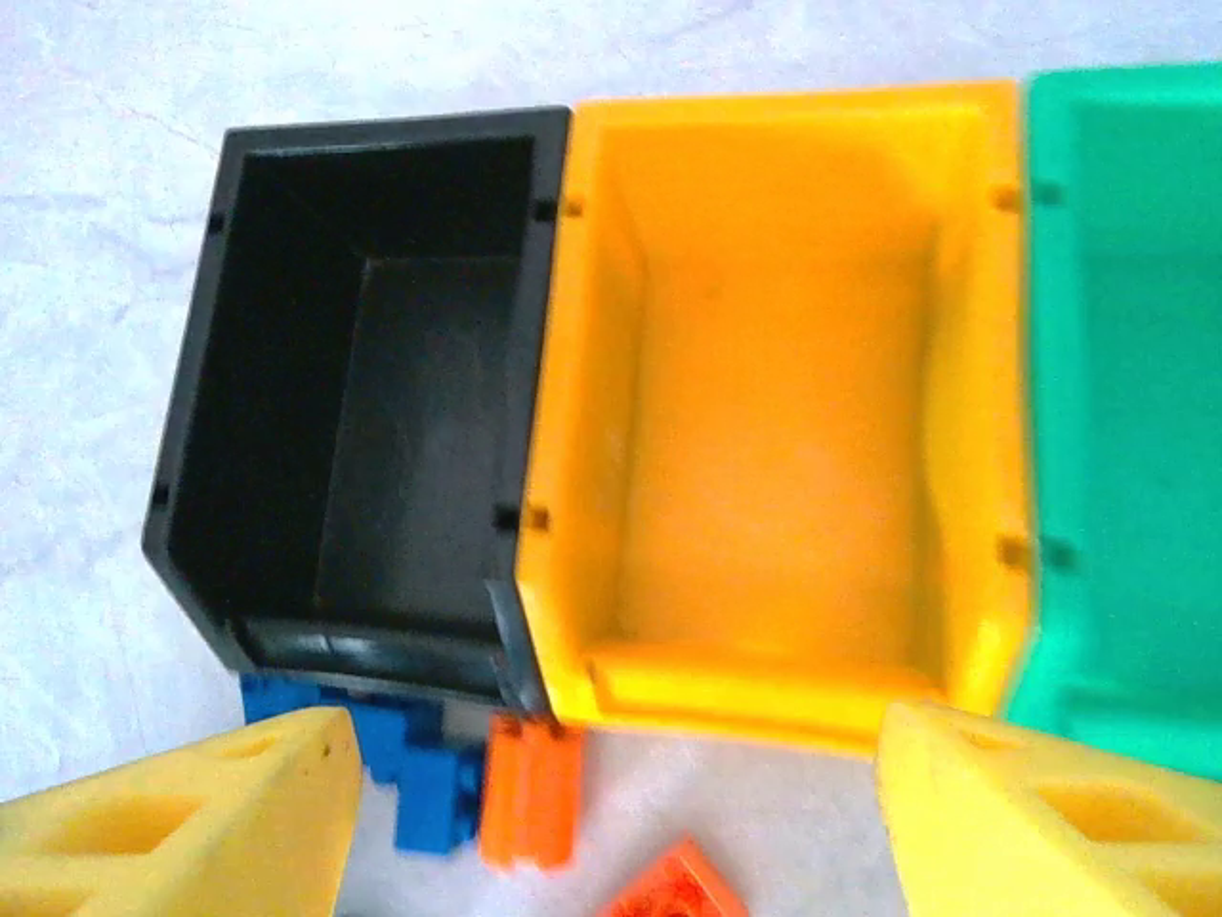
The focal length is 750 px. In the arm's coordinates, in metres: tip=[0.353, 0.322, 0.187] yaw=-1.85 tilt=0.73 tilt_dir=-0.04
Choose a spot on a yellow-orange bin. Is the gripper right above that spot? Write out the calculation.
Yellow-orange bin: pixel (774, 539)
Where the gripper would land: (705, 692)
Offset right in the image ≈ 0.022 m
Offset up in the image ≈ 0.048 m
Image right, in the arm's axes = (cos(yaw), sin(yaw)) = (cos(-1.85), sin(-1.85)) = (-0.276, -0.961)
Image up, in the arm's axes = (-sin(yaw), cos(yaw)) = (0.961, -0.276)
Move = offset right * image right + offset up * image up = 0.022 * (-0.276, -0.961) + 0.048 * (0.961, -0.276) = (0.040, -0.034) m
Target = tip + move = (0.353, 0.322) + (0.040, -0.034) = (0.393, 0.288) m
Distance to move = sqrt(0.040^2 + (-0.034)^2) = 0.052 m
Lined up (within 0.02 m)? 0.052 >= 0.02, so no
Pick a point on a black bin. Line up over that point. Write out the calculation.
Black bin: pixel (337, 501)
Where the gripper would land: (705, 692)
Offset right in the image ≈ -0.146 m
Offset up in the image ≈ 0.070 m
Image right, in the arm's axes = (cos(yaw), sin(yaw)) = (cos(-1.85), sin(-1.85)) = (-0.276, -0.961)
Image up, in the arm's axes = (-sin(yaw), cos(yaw)) = (0.961, -0.276)
Move = offset right * image right + offset up * image up = -0.146 * (-0.276, -0.961) + 0.070 * (0.961, -0.276) = (0.108, 0.121) m
Target = tip + move = (0.353, 0.322) + (0.108, 0.121) = (0.461, 0.443) m
Distance to move = sqrt(0.108^2 + 0.121^2) = 0.162 m
Lined up before moving (within 0.02 m)? 0.162 >= 0.02, so no
